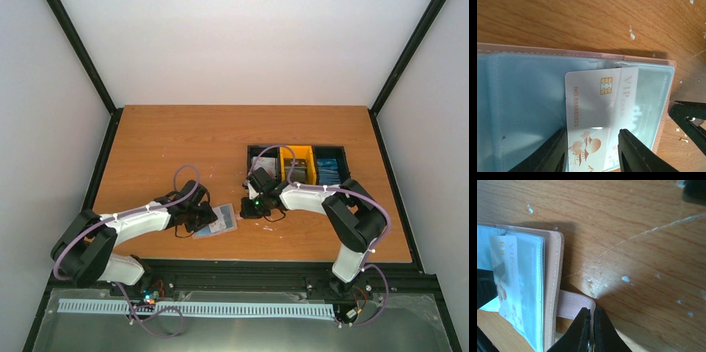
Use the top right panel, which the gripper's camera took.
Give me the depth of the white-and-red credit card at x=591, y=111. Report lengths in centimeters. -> Roughly 9.3 centimeters from the viewpoint.
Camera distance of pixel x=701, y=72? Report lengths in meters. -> Close to 0.174 meters.
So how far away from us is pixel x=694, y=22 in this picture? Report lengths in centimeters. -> I'd say 13.6 centimeters.
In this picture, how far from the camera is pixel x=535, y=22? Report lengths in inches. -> 2.9 inches.
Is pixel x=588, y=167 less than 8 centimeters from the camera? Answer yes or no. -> no
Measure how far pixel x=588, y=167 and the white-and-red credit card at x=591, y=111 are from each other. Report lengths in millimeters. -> Best guess: 48 millimeters.
